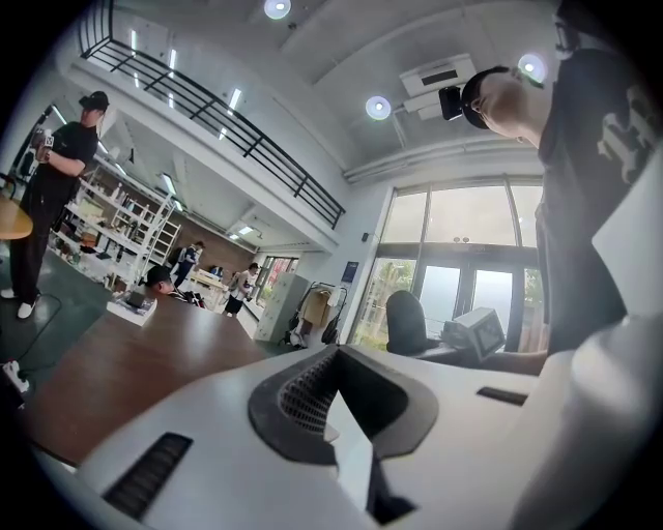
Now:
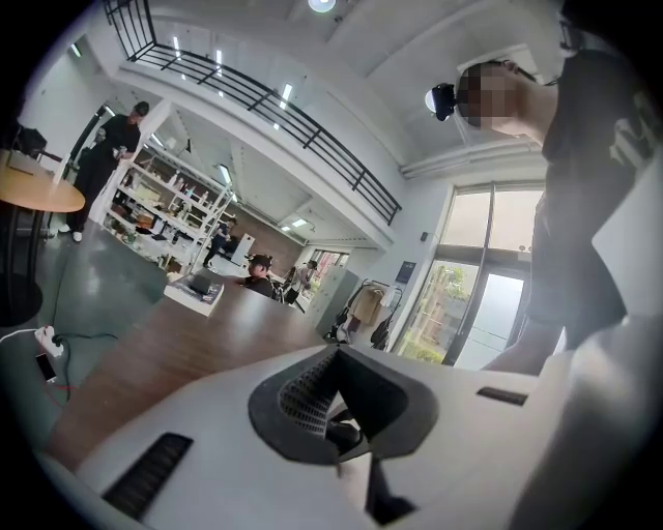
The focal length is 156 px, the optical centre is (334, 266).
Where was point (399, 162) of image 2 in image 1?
[342, 167]
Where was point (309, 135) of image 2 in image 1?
[250, 142]
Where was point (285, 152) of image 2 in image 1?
[225, 161]
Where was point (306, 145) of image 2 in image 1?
[247, 153]
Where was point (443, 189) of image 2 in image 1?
[383, 192]
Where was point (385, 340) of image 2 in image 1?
[335, 338]
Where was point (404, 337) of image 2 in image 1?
[356, 333]
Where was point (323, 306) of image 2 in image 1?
[276, 313]
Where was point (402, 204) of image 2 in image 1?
[346, 207]
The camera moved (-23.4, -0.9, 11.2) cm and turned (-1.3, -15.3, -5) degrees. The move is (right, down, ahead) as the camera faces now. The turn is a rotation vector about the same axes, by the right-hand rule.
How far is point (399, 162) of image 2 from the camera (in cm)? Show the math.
Match in image 1: (342, 167)
Lens distortion: too large to triangulate
Estimated depth ~ 351.4 cm
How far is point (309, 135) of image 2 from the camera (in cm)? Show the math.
Match in image 1: (250, 142)
Lens distortion: too large to triangulate
Estimated depth ~ 252.9 cm
